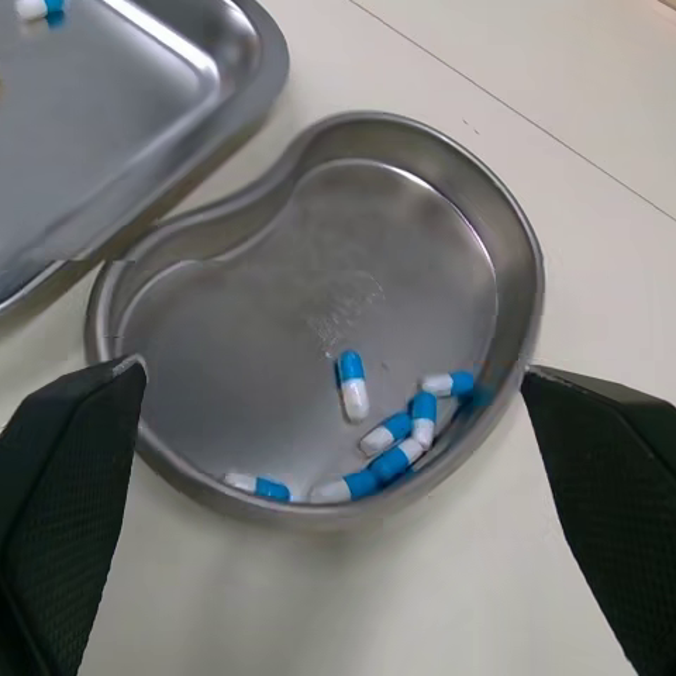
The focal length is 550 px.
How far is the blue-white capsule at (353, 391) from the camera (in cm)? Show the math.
True size ≈ 2.5 cm
Edge pixels: (347, 351), (358, 422)
Size in pixels = √((358 − 347)² + (422 − 351)²) = 72 px
Depth = focal length × true size ÷ size in pixels = 550 × 2.5 ÷ 72 = 19.1 cm
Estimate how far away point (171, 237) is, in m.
0.172
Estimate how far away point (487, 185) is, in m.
0.221
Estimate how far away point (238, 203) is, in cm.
18.2
